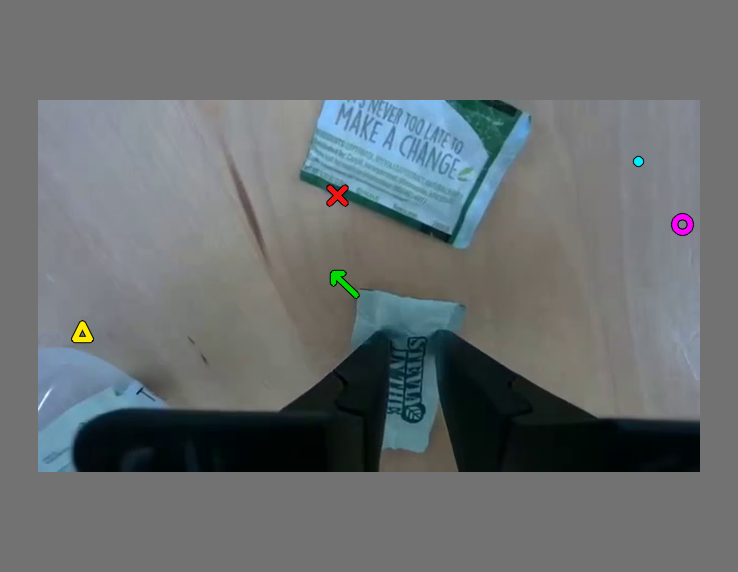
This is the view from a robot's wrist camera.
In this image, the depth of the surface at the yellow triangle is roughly 0.104m.
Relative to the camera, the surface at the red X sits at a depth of 0.092m.
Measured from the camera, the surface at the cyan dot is 0.090m away.
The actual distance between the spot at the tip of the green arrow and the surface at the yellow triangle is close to 0.082m.
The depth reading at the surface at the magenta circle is 0.095m.
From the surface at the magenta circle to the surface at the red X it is 0.099m.
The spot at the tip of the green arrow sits 0.099m from the camera.
